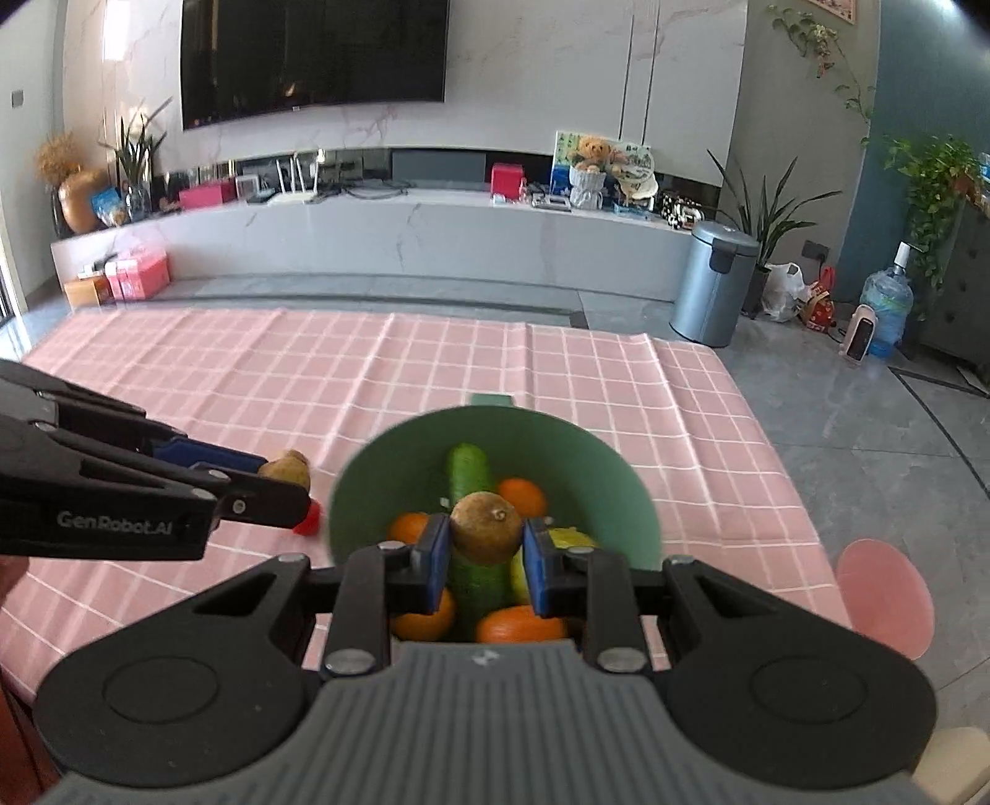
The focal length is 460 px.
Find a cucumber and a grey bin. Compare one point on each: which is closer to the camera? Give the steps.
Cucumber: pixel (469, 474), depth ≈ 29.8 cm
Grey bin: pixel (723, 252), depth ≈ 123.6 cm
Depths: 29.8 < 123.6
Closer to the camera: cucumber
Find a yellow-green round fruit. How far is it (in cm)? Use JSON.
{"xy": [572, 535], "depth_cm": 26.8}
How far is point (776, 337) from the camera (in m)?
1.572
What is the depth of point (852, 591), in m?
0.463
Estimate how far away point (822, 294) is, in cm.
161.6
